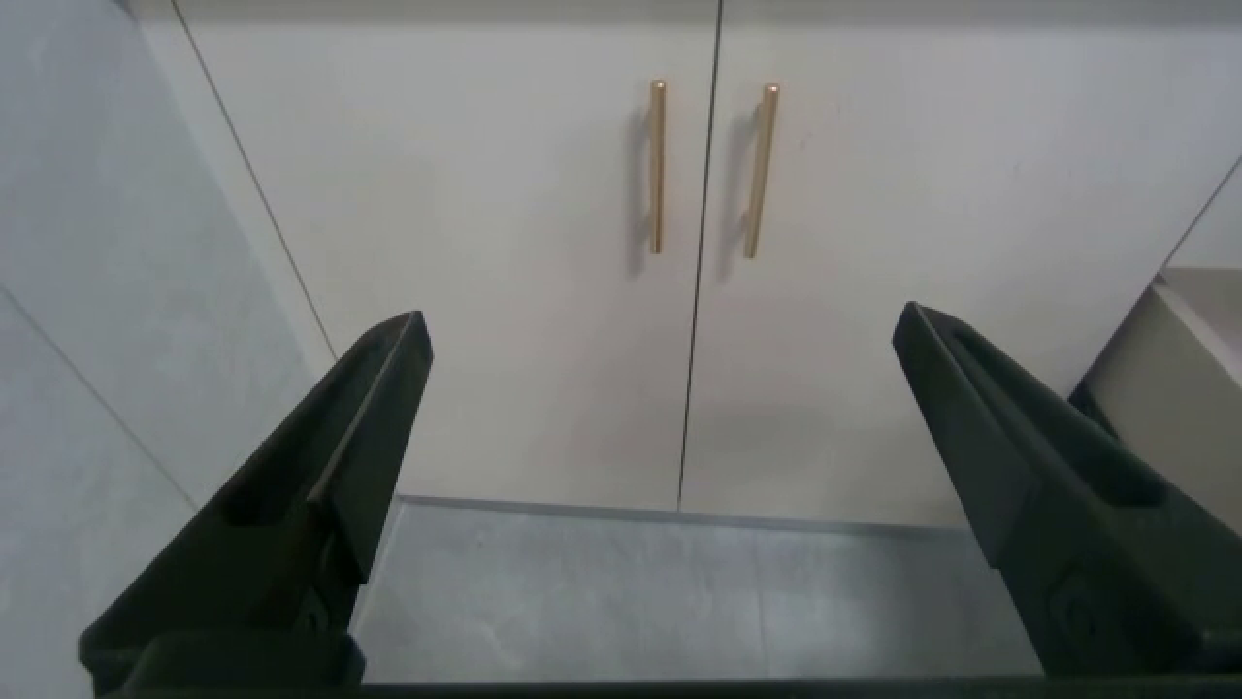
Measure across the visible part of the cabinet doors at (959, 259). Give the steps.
Real size ≈ 38.2 cm
Opposite edges: (704, 252), (1160, 265)
Size in pixels = √((1160 - 704)² + (265 - 252)²) = 456 px
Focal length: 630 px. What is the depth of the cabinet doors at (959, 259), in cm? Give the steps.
Distance = focal length × real size / size in pixels = 630 × 38.2 / 456 = 52.8 cm
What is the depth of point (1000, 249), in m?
0.516
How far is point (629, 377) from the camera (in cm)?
67.4
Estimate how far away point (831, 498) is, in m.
0.798
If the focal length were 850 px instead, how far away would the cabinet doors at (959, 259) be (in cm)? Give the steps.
Distance = focal length × real size / size in pixels = 850 × 38.2 / 456 = 71.2 cm
